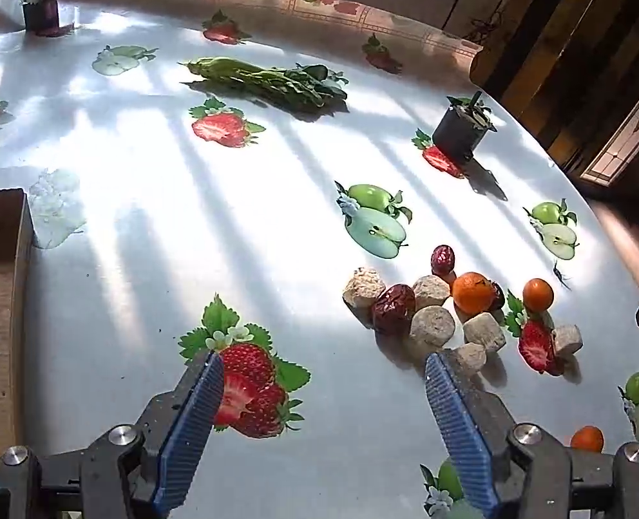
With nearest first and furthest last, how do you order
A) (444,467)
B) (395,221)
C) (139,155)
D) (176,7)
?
(444,467)
(139,155)
(395,221)
(176,7)

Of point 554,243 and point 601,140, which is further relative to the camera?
point 601,140

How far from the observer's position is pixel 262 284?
0.882 ft

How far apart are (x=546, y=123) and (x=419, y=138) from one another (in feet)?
3.76

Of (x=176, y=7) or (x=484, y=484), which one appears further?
(x=176, y=7)

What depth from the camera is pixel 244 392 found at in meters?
0.22

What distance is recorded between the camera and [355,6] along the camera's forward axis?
0.56m

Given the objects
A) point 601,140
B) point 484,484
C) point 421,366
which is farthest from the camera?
point 601,140

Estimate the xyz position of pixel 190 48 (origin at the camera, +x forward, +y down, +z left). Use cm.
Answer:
(45.4, -27.9, 17.2)

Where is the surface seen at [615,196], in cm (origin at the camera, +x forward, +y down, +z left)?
(258.4, -51.3, -245.2)

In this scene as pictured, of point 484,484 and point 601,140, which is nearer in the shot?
point 484,484

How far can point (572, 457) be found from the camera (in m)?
0.06

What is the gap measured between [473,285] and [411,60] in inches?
19.77

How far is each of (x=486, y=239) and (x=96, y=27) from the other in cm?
59.2

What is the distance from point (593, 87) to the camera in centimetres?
114.5

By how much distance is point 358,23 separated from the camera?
576 millimetres

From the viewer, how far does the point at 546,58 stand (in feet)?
3.54

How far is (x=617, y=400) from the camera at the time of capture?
298 millimetres

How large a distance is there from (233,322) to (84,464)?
18.3cm

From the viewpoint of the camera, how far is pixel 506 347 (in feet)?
0.99

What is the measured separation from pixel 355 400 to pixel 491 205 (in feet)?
0.99

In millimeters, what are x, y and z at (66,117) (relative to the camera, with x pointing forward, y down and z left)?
(309, -136, 246)

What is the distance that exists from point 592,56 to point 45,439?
64.58 inches
